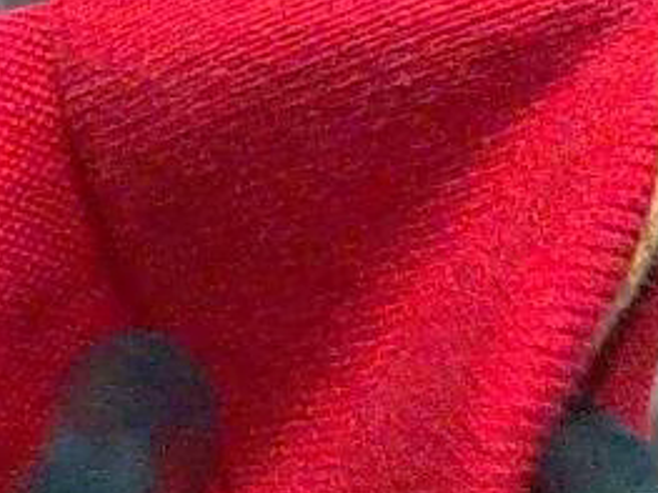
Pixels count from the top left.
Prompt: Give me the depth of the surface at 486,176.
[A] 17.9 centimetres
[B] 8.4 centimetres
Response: [B]

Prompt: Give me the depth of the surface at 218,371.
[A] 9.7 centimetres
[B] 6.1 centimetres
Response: [A]

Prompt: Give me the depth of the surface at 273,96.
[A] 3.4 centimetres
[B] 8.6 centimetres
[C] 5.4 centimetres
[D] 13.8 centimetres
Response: [B]

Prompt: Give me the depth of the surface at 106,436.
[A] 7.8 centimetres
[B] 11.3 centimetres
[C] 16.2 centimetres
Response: [A]

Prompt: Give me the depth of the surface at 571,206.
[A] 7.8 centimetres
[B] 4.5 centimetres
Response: [A]

